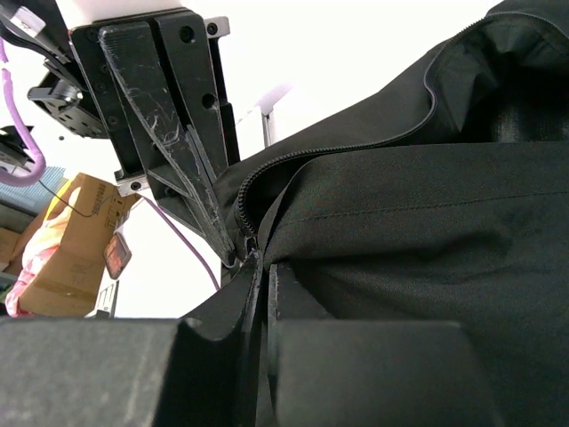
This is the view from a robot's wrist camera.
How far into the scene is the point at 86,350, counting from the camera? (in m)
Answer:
0.032
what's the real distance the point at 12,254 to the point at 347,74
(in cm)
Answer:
497.4
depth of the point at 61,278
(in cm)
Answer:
104.6
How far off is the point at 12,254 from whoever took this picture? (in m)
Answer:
4.161
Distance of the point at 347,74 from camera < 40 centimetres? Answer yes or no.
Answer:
no
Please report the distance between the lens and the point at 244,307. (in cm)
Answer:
8.6
